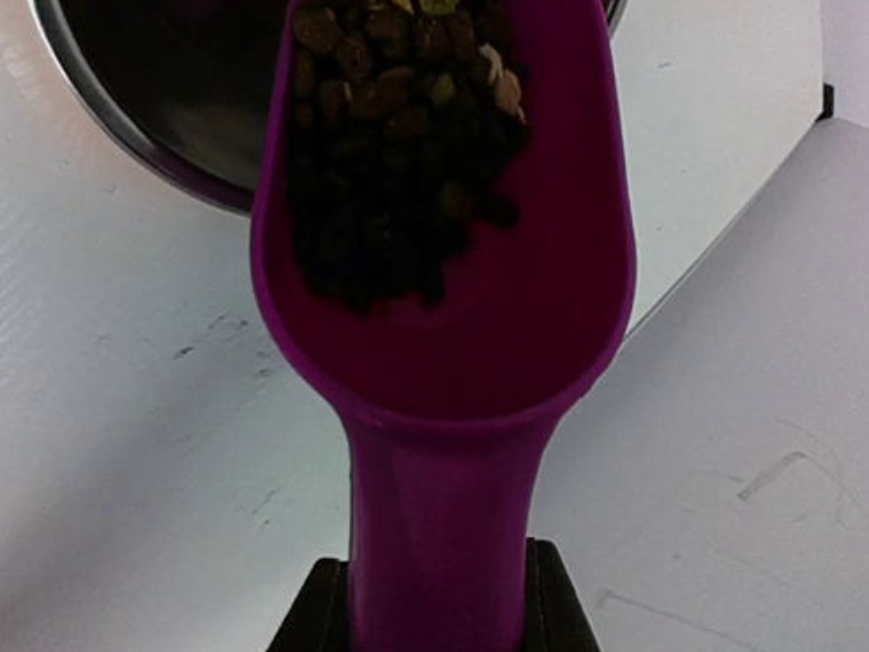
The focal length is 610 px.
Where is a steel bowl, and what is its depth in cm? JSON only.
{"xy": [170, 59], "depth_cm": 10.7}
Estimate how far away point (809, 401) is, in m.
0.291
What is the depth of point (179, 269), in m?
0.173
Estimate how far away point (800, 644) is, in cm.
21.3
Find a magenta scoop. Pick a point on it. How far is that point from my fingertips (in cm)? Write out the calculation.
Where the fingertips would meet: pixel (407, 586), depth: about 9.3 cm
Magenta scoop: pixel (453, 394), depth: about 8.2 cm
Forward = object depth - fingertip depth = 8.2 - 9.3 = -1.1 cm
Right of the fingertips: about 0.6 cm
Down from the fingertips: about -3.6 cm
Straight-line distance = sqrt(forward^2 + right^2 + down^2) = sqrt((-1.1)^2 + 0.6^2 + (-3.6)^2) = 3.8 cm
